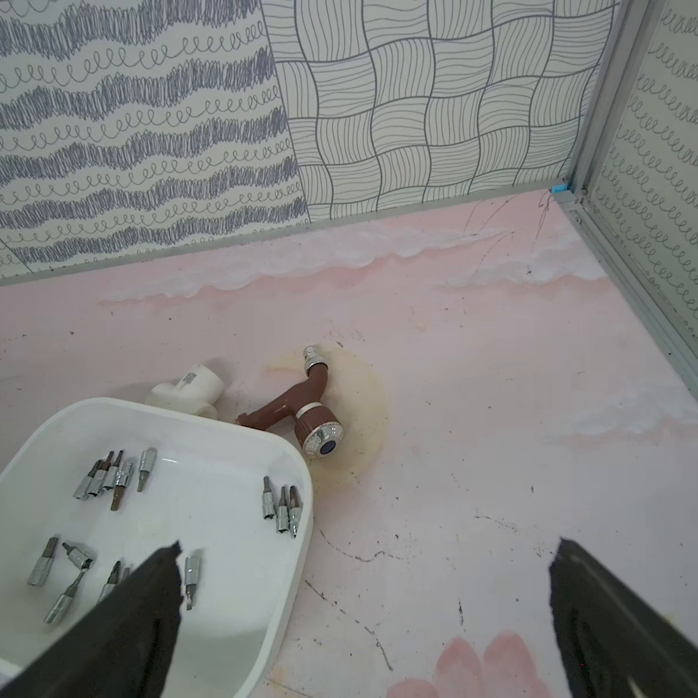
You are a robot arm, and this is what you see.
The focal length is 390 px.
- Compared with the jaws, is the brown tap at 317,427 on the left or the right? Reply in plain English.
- To center on the brown tap at 317,427, the arm must translate left.
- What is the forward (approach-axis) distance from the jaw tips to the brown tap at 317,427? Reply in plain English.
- In the pointing direction, the distance still to close between the jaws and the brown tap at 317,427 is 19.9 centimetres.
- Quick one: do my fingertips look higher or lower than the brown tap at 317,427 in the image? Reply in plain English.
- The fingertips are lower in the image.
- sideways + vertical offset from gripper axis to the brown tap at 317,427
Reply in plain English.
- Aligning the claw with the brown tap at 317,427 in the tool frame takes 3.9 centimetres left and 11.9 centimetres down.
